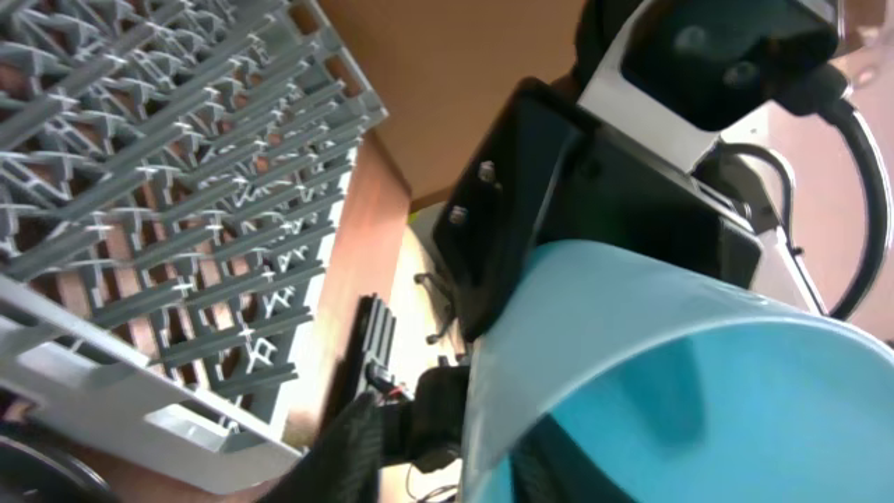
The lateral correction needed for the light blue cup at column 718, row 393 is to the right.
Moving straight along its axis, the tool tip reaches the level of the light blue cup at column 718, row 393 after 19 millimetres.
